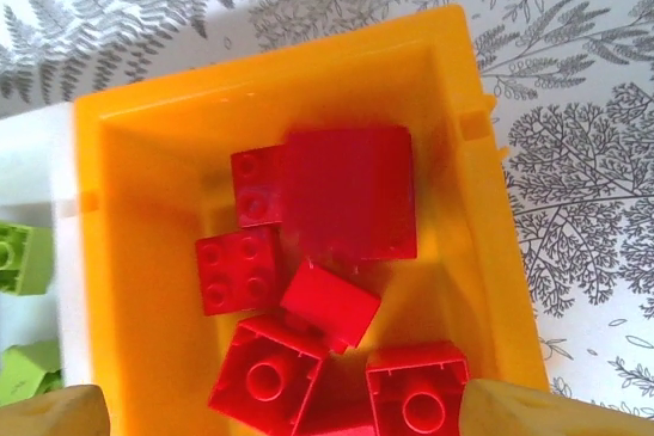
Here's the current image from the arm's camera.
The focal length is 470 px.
### On a slide of this picture viewed from its reverse side, which way from the green brick at (10,257) is the red lego at (273,363), left or right?
left

### Gust hitting the orange bin at (159,137) on its centre-facing side: would it move left or right in the photo?
left

### To widen the gap between the green brick at (10,257) and the red lego at (273,363), which way in the picture should the green brick at (10,257) be slid, right or left?
left

